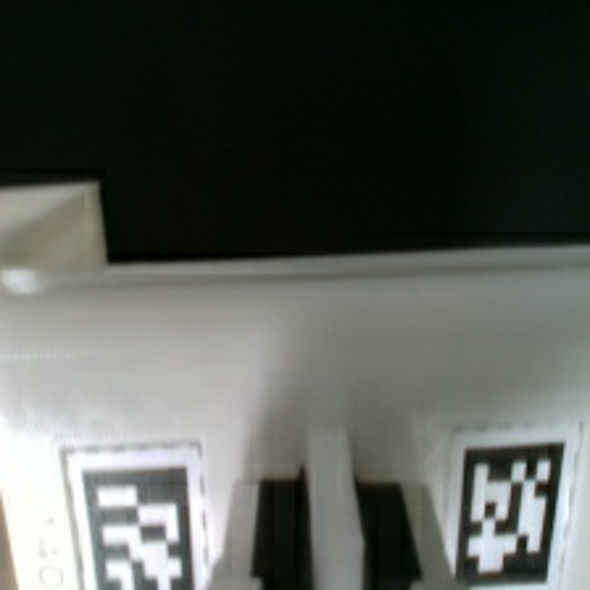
Query: Determine whether pixel <22, 101> or pixel <528, 404> is closer to the camera.
Result: pixel <528, 404>
Query: Judge whether pixel <538, 96> lies more than 18cm away from the camera.
Result: No.
Query: Estimate depth: pixel <464, 230>. Give it in cm. Digits only.
Result: 13.4
